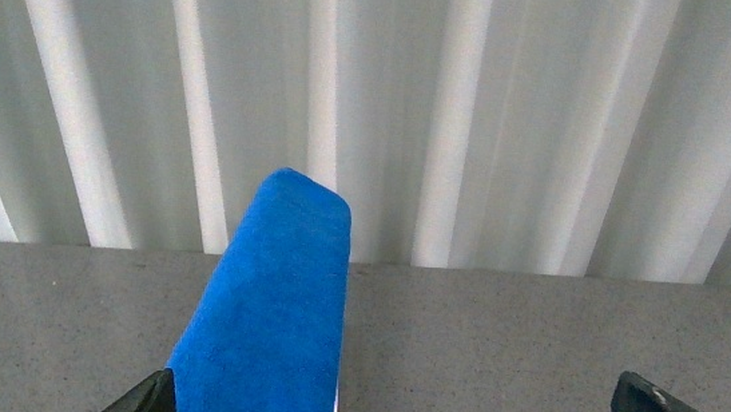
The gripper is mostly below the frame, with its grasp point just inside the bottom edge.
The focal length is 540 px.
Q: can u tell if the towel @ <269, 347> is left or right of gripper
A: Left.
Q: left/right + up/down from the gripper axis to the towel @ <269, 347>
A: 0.050 meters to the left, 0.118 meters down.
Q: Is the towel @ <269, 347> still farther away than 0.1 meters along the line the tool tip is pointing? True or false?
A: True.
